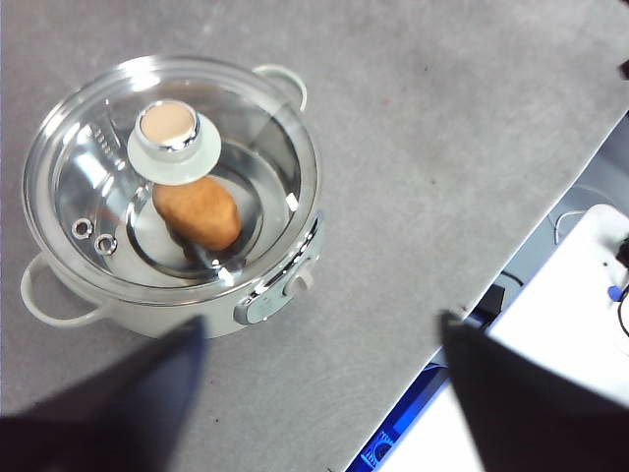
the lid at (92, 216) left or right of hand:
Left
the lid at (92, 216) along-axis distance ahead of gripper:
27.4 centimetres
